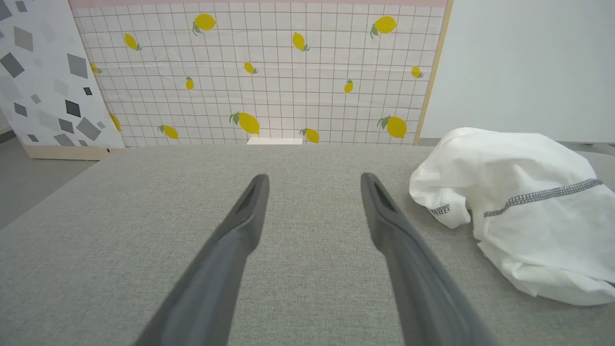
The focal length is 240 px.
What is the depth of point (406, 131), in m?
0.944
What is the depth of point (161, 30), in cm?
79.1
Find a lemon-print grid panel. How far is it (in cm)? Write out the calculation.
Pixel: (269, 72)
Endpoints: (96, 75), (433, 72)
Size in the image = √((433 − 96)² + (75 − 72)²) = 337 px
True size ≈ 125.0 cm
Distance from the camera = focal length × true size ÷ size in the image = 240 × 125.0 ÷ 337 = 89.0 cm
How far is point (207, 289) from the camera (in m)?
0.060
